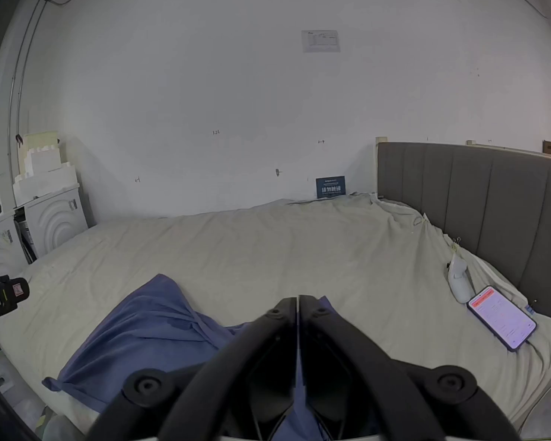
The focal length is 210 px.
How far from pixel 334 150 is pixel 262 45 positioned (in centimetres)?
77.8

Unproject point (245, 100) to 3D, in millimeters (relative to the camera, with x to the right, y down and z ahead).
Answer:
(-186, -684, 1082)

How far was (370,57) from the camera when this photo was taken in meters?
0.94

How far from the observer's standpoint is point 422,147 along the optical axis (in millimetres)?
607

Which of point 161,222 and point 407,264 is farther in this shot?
point 161,222

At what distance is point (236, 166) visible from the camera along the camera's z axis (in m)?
1.22

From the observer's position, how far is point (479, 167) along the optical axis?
34.2cm

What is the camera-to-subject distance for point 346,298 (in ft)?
1.39

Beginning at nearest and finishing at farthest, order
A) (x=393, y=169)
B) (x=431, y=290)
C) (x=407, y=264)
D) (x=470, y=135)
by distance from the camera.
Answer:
(x=431, y=290), (x=407, y=264), (x=393, y=169), (x=470, y=135)

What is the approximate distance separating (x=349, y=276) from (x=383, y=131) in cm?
102.7

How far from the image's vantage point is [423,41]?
827mm

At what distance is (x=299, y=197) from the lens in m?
1.26

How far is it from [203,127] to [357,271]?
1.13 m

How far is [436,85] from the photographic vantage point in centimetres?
93.7

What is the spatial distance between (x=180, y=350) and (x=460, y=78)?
6.707 feet

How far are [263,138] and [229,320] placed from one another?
3.295 ft

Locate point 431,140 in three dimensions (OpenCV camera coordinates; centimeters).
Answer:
(102.9, -52.4, 108.0)

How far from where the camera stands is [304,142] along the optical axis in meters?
1.15

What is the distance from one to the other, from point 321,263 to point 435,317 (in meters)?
0.32

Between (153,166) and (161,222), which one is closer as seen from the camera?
(161,222)

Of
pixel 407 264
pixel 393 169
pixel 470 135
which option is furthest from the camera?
pixel 470 135

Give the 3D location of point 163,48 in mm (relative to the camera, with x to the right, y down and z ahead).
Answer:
(-782, -1089, 954)

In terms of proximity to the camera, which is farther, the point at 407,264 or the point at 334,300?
the point at 407,264
